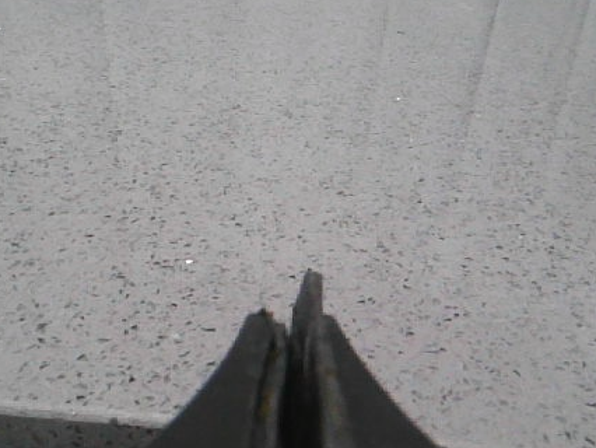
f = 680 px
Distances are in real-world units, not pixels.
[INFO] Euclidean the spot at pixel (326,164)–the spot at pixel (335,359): 0.22 m
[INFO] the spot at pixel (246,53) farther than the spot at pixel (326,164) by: 0.12 m
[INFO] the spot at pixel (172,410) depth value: 0.18 m
